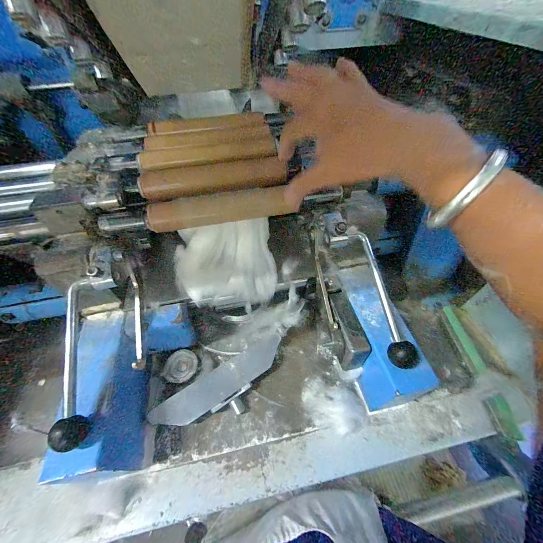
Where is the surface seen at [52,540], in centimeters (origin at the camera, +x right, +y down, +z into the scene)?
(-23.0, 28.3, 26.1)

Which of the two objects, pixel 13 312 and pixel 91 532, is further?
pixel 13 312

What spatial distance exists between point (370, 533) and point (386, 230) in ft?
1.224

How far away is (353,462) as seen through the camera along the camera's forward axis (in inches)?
11.42

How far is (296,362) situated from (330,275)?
141 millimetres

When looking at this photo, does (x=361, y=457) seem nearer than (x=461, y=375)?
Yes

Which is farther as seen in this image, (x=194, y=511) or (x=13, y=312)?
(x=13, y=312)

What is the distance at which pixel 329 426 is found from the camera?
309 mm

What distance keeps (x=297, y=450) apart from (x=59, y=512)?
10.68 inches

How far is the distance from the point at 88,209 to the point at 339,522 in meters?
0.404

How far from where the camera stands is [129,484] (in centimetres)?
28.4

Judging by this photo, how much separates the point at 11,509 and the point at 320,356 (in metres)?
0.399

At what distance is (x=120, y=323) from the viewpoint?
31.0 centimetres

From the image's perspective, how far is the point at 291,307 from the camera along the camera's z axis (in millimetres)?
361

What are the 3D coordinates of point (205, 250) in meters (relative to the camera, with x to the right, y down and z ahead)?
(-0.090, -0.029, 0.337)

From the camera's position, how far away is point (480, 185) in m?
0.172

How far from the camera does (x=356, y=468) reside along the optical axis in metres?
0.287

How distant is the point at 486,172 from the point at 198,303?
308 millimetres

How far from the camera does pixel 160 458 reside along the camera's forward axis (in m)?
0.302

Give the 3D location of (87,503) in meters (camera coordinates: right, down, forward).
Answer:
(-0.202, 0.255, 0.273)

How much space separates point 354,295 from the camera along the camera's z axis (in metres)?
0.327
